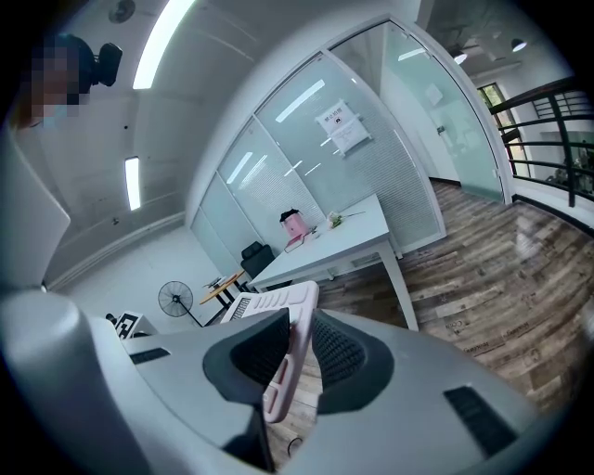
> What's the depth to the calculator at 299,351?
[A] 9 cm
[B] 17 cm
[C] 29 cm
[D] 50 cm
A
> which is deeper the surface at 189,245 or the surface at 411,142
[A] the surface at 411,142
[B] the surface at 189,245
B
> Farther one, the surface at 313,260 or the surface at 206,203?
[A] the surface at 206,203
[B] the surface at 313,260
A
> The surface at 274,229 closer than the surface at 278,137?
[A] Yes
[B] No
B
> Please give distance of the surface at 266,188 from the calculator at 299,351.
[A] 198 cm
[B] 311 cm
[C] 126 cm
A
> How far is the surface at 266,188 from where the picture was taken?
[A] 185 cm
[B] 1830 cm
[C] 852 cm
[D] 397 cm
A
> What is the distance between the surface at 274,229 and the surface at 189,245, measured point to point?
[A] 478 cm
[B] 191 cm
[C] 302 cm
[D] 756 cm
C
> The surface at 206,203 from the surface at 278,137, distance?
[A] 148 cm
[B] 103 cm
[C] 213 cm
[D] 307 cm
C
